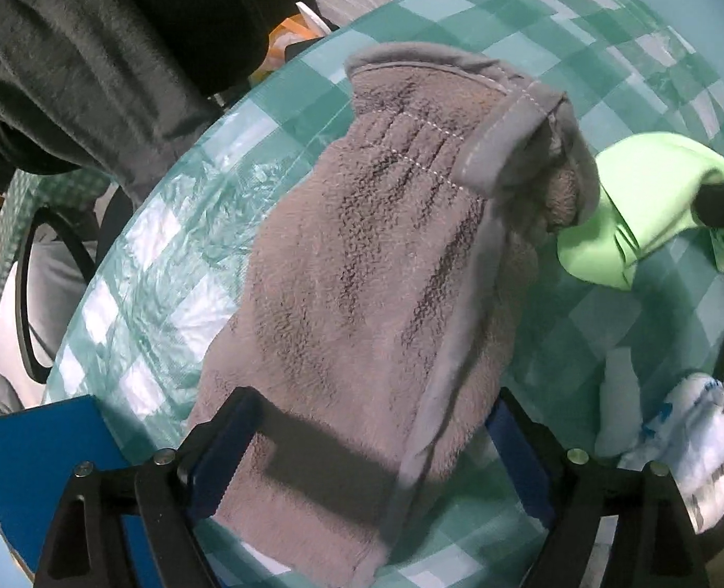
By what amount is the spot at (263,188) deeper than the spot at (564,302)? Approximately 2 centimeters.
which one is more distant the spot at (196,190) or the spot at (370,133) The spot at (196,190).
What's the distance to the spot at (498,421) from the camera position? Approximately 10 centimeters.
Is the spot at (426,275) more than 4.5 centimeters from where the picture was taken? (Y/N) Y.
